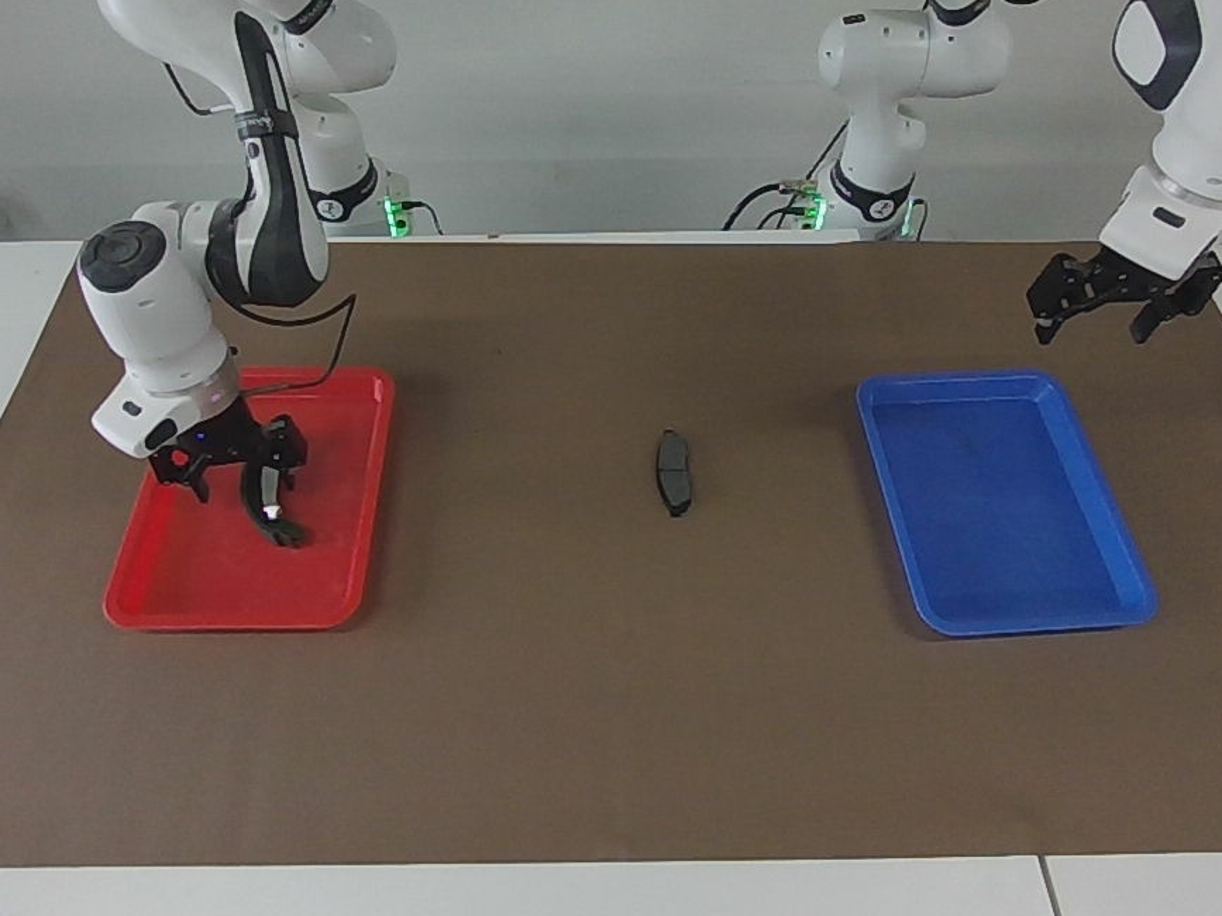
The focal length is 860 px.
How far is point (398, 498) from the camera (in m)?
0.996
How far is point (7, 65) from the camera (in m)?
1.658
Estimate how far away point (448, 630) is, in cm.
91.0
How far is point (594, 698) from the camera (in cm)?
87.2
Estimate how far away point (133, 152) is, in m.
1.829
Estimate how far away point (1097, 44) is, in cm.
172.8
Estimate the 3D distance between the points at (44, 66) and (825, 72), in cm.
147.3
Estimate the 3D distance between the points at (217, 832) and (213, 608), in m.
0.223
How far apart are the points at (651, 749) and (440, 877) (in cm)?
22.3
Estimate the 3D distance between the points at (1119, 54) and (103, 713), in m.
1.076
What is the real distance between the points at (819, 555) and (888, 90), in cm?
62.7
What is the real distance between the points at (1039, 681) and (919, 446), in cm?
29.2
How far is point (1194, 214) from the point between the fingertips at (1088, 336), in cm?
20.9
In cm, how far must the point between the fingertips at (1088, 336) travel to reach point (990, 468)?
24.9
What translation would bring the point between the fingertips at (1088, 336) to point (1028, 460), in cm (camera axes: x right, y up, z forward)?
4.7, -13.1, 21.7
